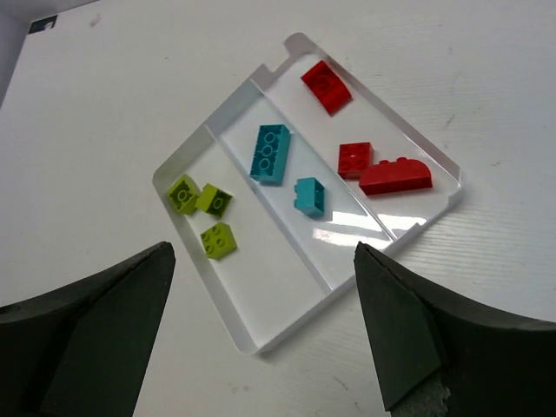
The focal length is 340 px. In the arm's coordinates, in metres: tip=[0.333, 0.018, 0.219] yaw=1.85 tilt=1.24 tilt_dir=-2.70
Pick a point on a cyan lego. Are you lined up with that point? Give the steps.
Cyan lego: pixel (309, 190)
Spot straight below the gripper: (364, 291)
Gap right in the image ≈ -0.040 m
Gap up in the image ≈ 0.097 m
Image right, in the arm's axes = (cos(yaw), sin(yaw)) = (cos(1.85), sin(1.85)) = (-0.276, 0.961)
Image up, in the arm's axes = (-sin(yaw), cos(yaw)) = (-0.961, -0.276)
Move = gap right × image right + gap up × image up = -0.040 × (-0.276, 0.961) + 0.097 × (-0.961, -0.276) = (-0.082, -0.065) m
Target = tip + move = (0.333, 0.018) + (-0.082, -0.065) = (0.251, -0.047) m
Distance to move = √((-0.082)² + (-0.065)²) = 0.105 m
Lined up (within 0.02 m)? 0.105 ≥ 0.02, so no
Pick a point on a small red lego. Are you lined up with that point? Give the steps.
Small red lego: pixel (356, 155)
Spot straight below the gripper: (364, 291)
Gap right in the image ≈ 0.007 m (measured in the arm's xy plane; from this camera angle, the point appears left of the landing spot)
Gap up in the image ≈ 0.131 m
Image right, in the arm's axes = (cos(yaw), sin(yaw)) = (cos(1.85), sin(1.85)) = (-0.276, 0.961)
Image up, in the arm's axes = (-sin(yaw), cos(yaw)) = (-0.961, -0.276)
Move = gap right × image right + gap up × image up = 0.007 × (-0.276, 0.961) + 0.131 × (-0.961, -0.276) = (-0.128, -0.029) m
Target = tip + move = (0.333, 0.018) + (-0.128, -0.029) = (0.205, -0.011) m
Distance to move = √((-0.128)² + (-0.029)²) = 0.131 m
Lined up (within 0.02 m)? 0.131 ≥ 0.02, so no
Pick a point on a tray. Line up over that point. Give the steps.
Tray: pixel (290, 265)
Spot straight below the gripper: (364, 291)
Gap right in the image ≈ -0.076 m
Gap up in the image ≈ 0.030 m
Image right, in the arm's axes = (cos(yaw), sin(yaw)) = (cos(1.85), sin(1.85)) = (-0.276, 0.961)
Image up, in the arm's axes = (-sin(yaw), cos(yaw)) = (-0.961, -0.276)
Move = gap right × image right + gap up × image up = -0.076 × (-0.276, 0.961) + 0.030 × (-0.961, -0.276) = (-0.008, -0.081) m
Target = tip + move = (0.333, 0.018) + (-0.008, -0.081) = (0.325, -0.063) m
Distance to move = √((-0.008)² + (-0.081)²) = 0.081 m
Already lined up (within 0.02 m)? 0.081 ≥ 0.02, so no
